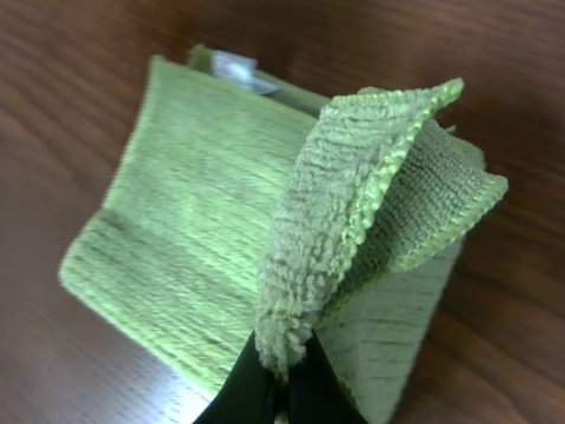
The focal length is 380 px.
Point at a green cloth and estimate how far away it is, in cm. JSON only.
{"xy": [296, 204], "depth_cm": 9.4}
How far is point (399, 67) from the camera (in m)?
0.189
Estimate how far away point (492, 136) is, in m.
0.175
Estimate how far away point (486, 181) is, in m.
0.121
